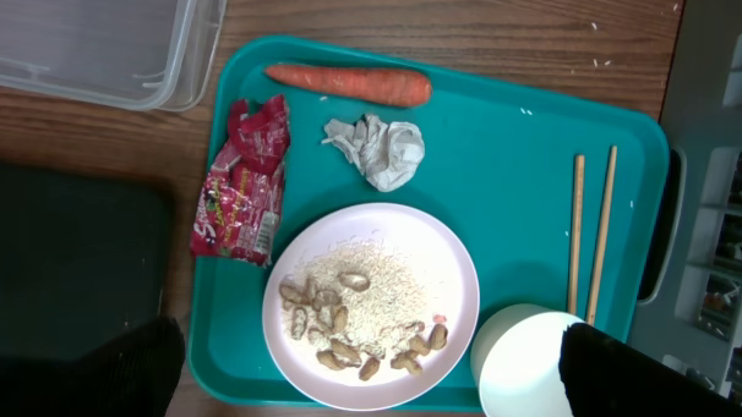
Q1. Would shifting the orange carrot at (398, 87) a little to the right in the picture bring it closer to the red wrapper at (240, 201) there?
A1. no

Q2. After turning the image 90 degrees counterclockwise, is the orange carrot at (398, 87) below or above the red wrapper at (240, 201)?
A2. above

